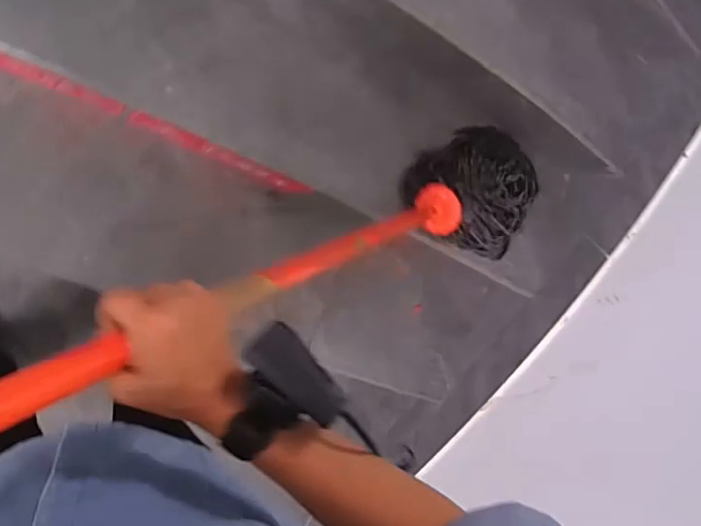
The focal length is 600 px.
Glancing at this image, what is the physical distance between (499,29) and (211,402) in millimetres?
797

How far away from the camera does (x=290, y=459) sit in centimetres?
36.2

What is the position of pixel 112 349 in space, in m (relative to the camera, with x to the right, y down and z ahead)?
(-0.142, 0.053, 0.334)

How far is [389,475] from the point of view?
0.365 meters

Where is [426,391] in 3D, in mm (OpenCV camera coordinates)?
(163, 267, 1217)

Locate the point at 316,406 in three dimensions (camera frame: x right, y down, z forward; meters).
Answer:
(-0.019, 0.087, 0.353)

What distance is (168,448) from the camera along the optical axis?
0.496 meters

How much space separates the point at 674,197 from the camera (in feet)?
3.116

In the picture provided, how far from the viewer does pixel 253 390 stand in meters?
0.353

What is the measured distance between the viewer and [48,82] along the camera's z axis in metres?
0.767

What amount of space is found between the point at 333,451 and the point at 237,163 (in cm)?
63.0

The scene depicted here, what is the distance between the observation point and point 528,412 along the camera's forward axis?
1070 millimetres

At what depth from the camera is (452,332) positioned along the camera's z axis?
4.075ft

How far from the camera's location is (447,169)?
38.68 inches
